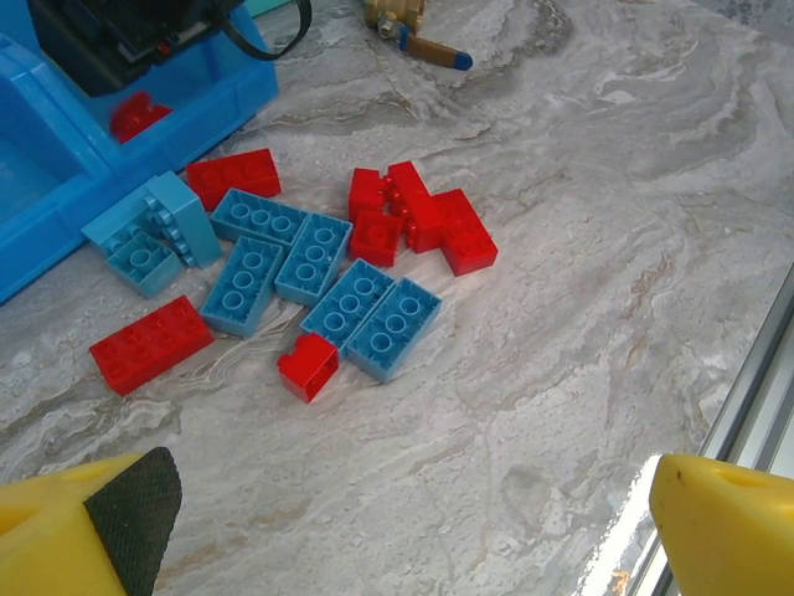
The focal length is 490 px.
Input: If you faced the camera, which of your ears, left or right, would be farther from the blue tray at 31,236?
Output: Left
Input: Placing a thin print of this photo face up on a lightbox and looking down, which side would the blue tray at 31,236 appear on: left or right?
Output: Left
